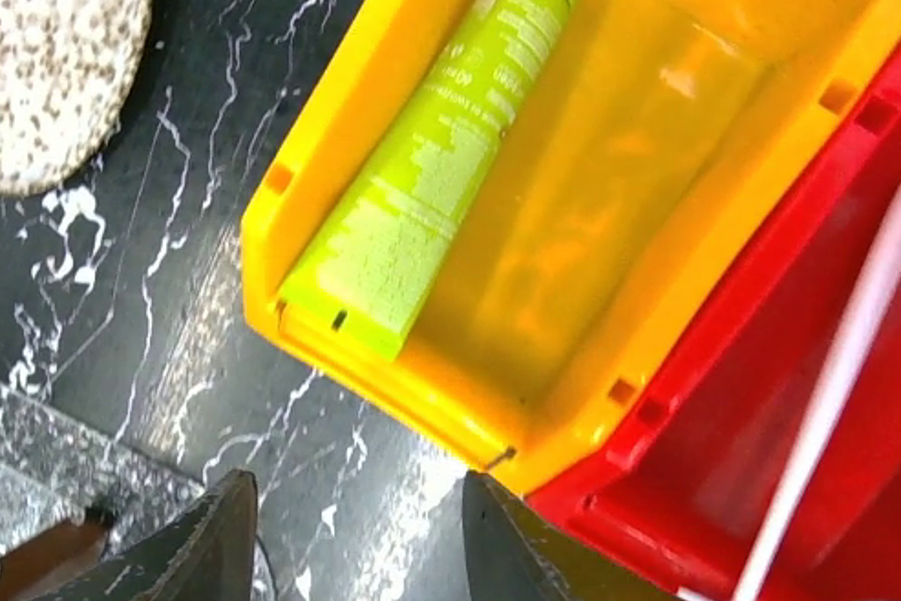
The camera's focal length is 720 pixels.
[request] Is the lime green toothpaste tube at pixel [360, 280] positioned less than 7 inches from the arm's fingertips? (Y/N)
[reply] Y.
